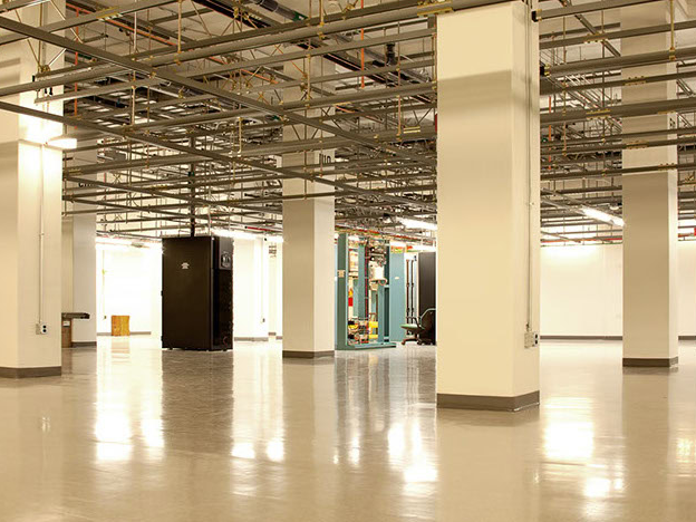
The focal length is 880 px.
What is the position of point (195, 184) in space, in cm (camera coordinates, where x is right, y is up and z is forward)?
(-330, 166, 1917)

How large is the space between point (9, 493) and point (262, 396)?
5874mm

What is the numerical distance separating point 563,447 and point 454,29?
16.0 ft

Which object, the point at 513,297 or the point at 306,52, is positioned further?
the point at 306,52

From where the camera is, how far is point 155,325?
130 ft

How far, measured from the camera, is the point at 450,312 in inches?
368

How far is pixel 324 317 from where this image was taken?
19.1 m

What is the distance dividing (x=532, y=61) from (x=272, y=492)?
251 inches

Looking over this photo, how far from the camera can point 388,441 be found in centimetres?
695

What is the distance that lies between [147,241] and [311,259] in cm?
1902

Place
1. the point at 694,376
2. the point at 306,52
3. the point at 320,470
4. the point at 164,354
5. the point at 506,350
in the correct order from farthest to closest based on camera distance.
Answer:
the point at 164,354, the point at 694,376, the point at 306,52, the point at 506,350, the point at 320,470

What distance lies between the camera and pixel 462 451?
253 inches

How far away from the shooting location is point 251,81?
57.3ft

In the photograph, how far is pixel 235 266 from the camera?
117 ft

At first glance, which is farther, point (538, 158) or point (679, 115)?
point (679, 115)

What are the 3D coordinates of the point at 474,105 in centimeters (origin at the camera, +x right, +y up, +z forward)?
(133, 164, 931)

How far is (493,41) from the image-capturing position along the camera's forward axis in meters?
9.28

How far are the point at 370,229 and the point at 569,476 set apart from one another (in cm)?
2371

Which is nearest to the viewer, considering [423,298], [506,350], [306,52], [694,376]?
[506,350]

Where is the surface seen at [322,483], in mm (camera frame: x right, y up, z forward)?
(-148, -1315, 5211)

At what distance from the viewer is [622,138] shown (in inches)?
595

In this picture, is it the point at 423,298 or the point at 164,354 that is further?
the point at 423,298

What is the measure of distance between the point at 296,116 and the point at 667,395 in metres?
6.30
